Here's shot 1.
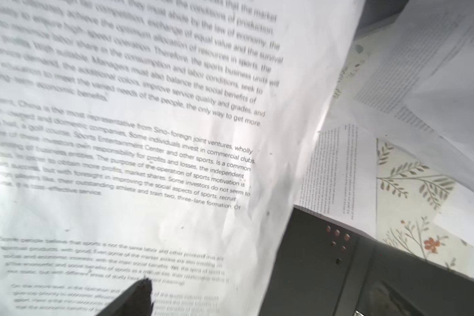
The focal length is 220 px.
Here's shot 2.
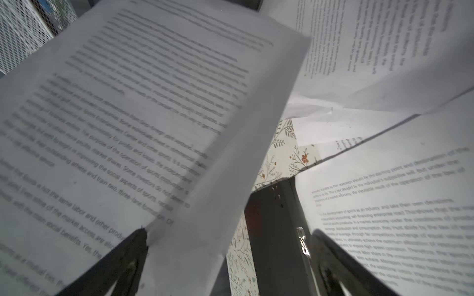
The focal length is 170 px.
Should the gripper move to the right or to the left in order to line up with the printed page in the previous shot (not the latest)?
right
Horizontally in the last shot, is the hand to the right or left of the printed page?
left
